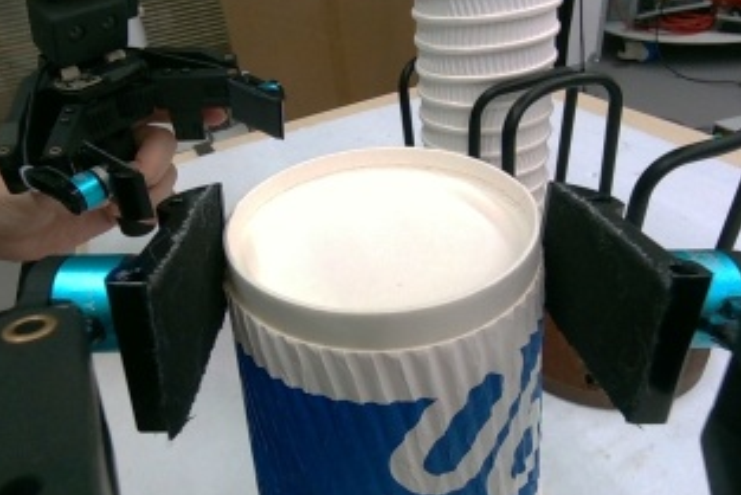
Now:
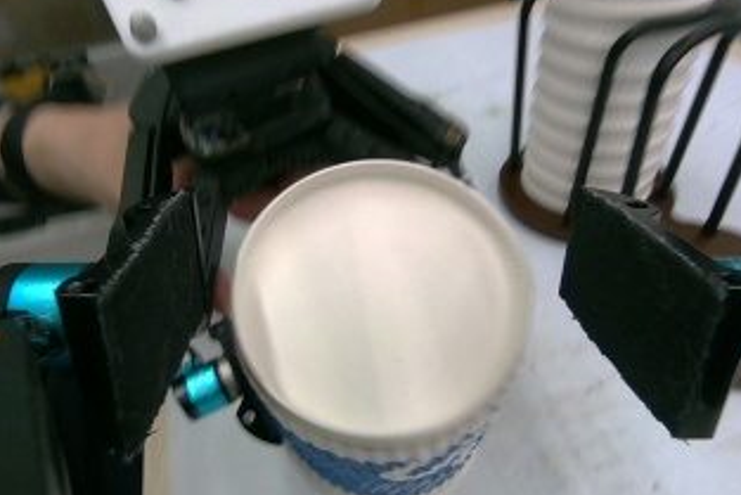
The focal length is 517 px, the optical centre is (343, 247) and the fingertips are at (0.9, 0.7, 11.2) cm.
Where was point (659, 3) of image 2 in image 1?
[508, 69]
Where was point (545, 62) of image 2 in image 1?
[426, 127]
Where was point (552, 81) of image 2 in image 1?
[434, 142]
